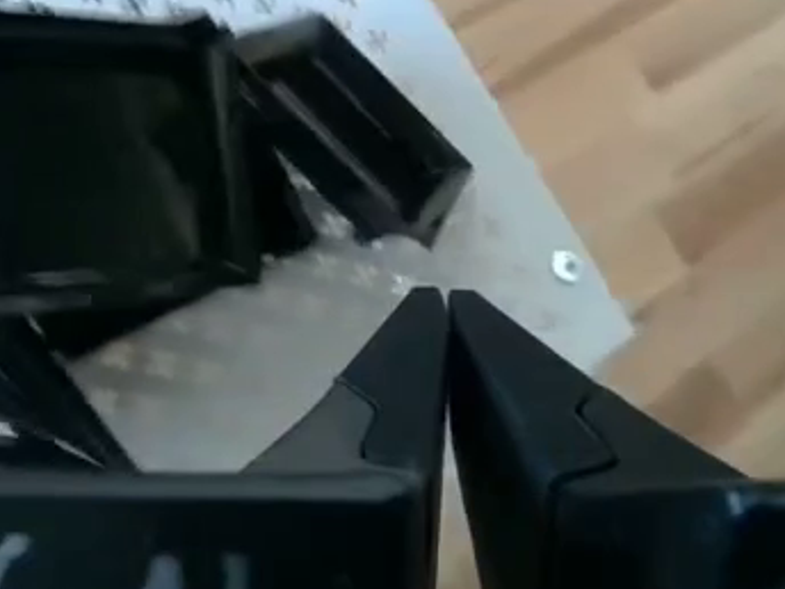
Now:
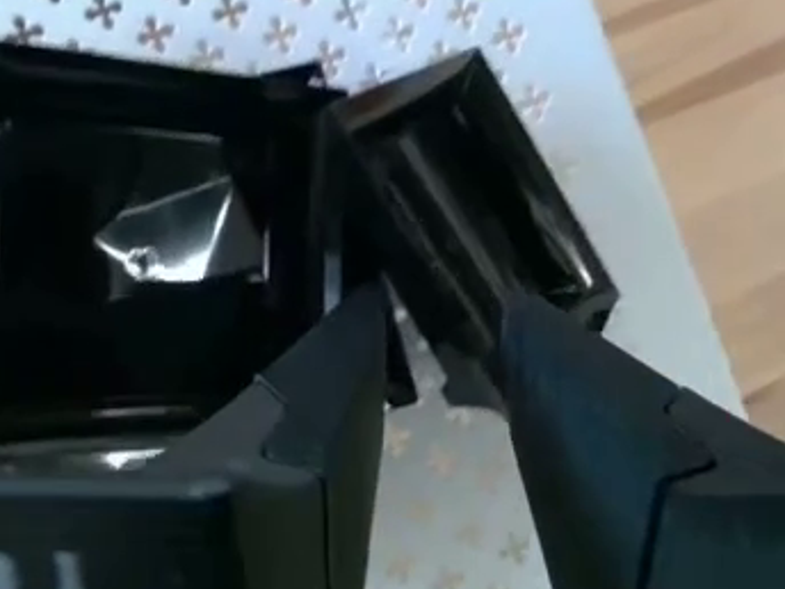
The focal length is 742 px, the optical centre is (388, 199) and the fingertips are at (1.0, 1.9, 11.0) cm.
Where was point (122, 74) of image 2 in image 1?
[71, 31]
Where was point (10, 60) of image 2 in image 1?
out of view
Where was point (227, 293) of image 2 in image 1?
[183, 181]
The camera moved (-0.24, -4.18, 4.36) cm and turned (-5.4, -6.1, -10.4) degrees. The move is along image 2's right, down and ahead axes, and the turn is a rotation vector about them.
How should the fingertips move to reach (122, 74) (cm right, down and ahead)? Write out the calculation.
Same point in image 1: (71, 31)
Lens distortion: small
Without the rotation = (71, 31) rotated by (5.4, 6.1, 10.4) degrees = (194, -84)
Parallax in y = -84 - 74 = -158 px
Pixels from centre = -84 - 199 = -283 px
Depth = (focal length * move down - pixels from centre * move ahead) / parallax = (742 * (-4.18) - (-283) * 4.36) / (-158) = (-3101.56 - (-1233.88)) / (-158) = -1867.68 / (-158) = 11.8 cm
Right of the camera = (x - centre x) * depth / focal length = (122 - 388) * 11.8 / 742 = -4.2 cm
Down from the camera = (y - centre y) * depth / focal length = (74 - 199) * 11.8 / 742 = -2.0 cm
Offset = (right, down, depth) - fingertips = (-4.2, -2.0, 11.8) - (1.0, 1.9, 11.0) = (-5.2, -3.9, 0.8) cm
Would the fingertips close on that exact spot? no
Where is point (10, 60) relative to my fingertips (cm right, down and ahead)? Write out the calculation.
Same point in image 1: out of view, so can't triangulate
Depth ~ 11.2 cm
Right of the camera = (x - centre x) * depth / focal length = (10 - 388) * 11.2 / 742 = -5.7 cm
Down from the camera = (y - centre y) * depth / focal length = (60 - 199) * 11.2 / 742 = -2.1 cm
Offset = (right, down, depth) - fingertips = (-5.7, -2.1, 11.2) - (1.0, 1.9, 11.0) = (-6.7, -4.0, 0.2) cm
Would the fingertips close on that exact spot? no
